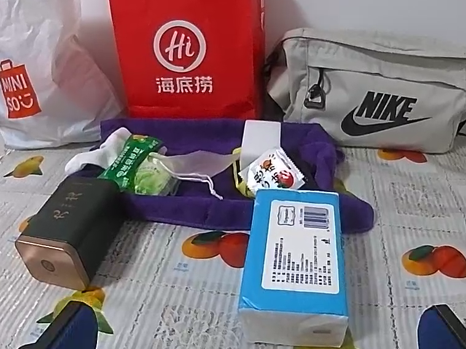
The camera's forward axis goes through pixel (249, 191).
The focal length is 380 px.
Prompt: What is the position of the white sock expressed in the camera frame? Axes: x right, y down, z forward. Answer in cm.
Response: (-22.2, -6.3, 48.7)

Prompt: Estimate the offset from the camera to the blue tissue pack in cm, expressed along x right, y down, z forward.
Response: (3.6, 5.4, 32.5)

